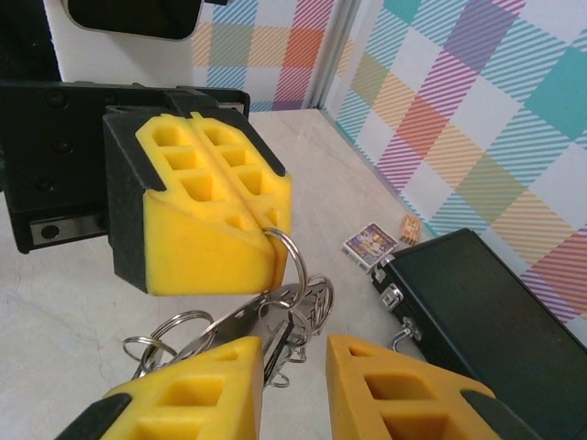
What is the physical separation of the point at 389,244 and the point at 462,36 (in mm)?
360

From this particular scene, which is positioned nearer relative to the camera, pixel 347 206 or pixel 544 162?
pixel 544 162

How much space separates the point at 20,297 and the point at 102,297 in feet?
0.283

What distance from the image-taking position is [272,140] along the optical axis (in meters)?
0.747

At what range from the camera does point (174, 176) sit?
0.101 meters

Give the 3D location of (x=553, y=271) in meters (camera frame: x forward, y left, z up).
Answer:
(0.531, -0.394, -0.075)

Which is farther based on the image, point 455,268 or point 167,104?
point 455,268

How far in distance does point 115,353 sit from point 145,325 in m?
0.043

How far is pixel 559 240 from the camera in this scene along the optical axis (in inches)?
20.31

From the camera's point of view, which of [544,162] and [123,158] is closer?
[123,158]

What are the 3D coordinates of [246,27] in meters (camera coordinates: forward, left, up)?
(0.711, 0.085, 0.386)

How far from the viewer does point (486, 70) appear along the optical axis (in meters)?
0.561

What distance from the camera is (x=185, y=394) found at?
0.239 ft

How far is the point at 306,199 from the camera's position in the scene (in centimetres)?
65.1

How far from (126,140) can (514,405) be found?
0.475 m

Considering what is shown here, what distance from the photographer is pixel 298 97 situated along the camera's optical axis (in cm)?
91.3

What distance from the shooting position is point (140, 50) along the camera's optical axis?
132 mm

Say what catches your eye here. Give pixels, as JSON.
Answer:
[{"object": "keyring", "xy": [300, 262]}, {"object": "keys", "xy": [237, 321]}]
